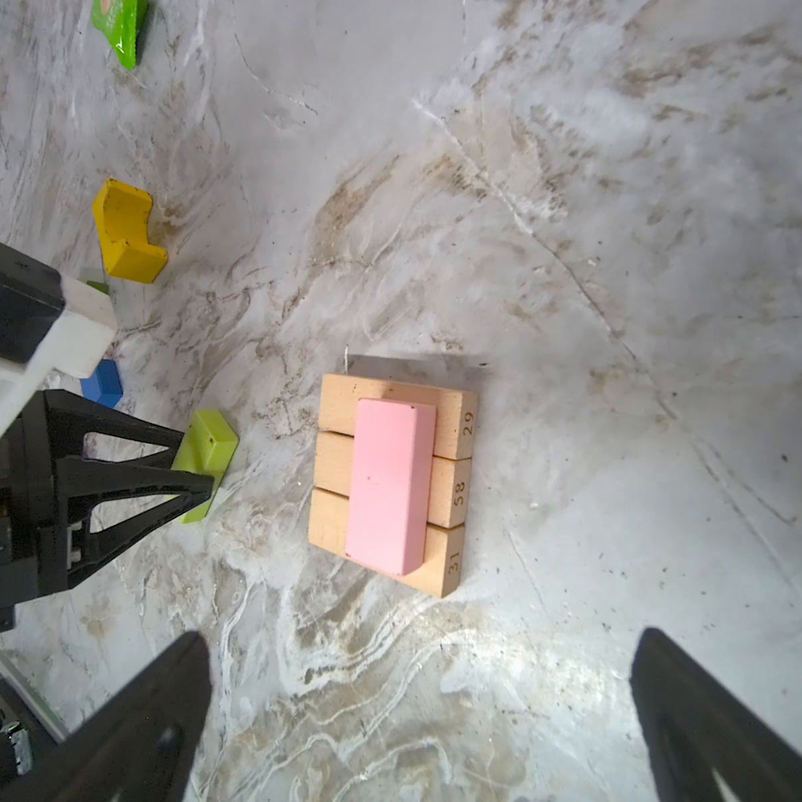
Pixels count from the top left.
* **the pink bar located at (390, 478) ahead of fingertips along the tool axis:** 7.7 cm
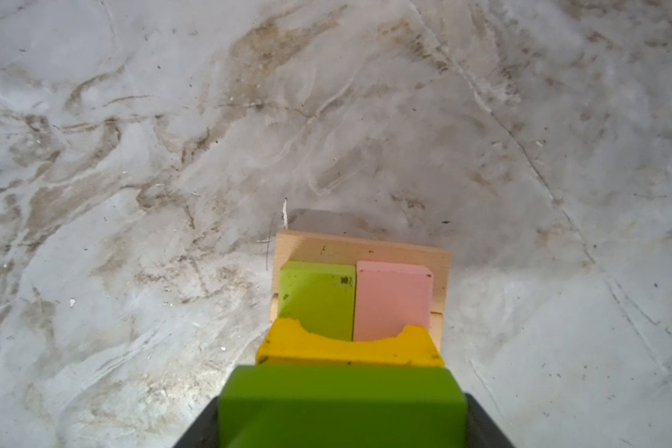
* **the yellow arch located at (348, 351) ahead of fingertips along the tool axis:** 1.7 cm
